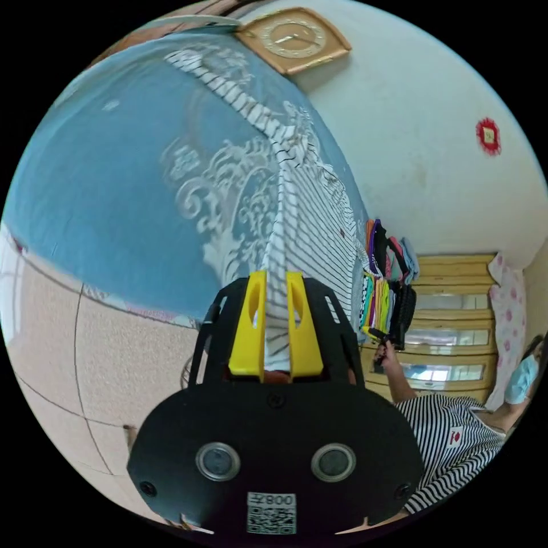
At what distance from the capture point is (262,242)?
12.71 inches

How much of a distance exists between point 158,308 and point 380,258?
1.386m

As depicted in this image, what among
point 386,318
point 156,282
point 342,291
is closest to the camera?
point 156,282

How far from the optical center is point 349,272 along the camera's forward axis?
29.52 inches

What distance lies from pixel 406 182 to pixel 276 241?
1.311 metres

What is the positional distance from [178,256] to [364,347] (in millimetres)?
2071

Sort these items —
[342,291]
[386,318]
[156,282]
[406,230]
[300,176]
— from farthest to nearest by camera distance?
[406,230] → [386,318] → [342,291] → [300,176] → [156,282]

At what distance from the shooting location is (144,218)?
0.158 m

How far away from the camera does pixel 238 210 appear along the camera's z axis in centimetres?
27.6

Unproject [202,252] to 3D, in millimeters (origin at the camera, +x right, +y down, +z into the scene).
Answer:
(-113, -40, 225)

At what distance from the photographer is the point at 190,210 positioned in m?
0.208

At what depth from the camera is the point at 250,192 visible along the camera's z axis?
29.7cm

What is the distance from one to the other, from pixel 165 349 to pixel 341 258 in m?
0.960

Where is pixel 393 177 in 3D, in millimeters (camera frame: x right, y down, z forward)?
(886, -770, 879)

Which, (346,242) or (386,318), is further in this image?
(386,318)

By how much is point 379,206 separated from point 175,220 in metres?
1.591

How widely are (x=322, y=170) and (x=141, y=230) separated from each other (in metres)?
0.659

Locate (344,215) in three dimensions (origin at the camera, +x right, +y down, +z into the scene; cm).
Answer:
(35.0, -32.9, 74.9)

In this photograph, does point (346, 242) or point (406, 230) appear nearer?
point (346, 242)

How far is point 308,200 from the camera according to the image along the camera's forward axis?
459 mm

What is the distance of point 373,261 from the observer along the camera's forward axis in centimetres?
107.6

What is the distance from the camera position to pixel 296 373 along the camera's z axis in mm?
62

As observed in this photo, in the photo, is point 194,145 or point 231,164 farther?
point 231,164
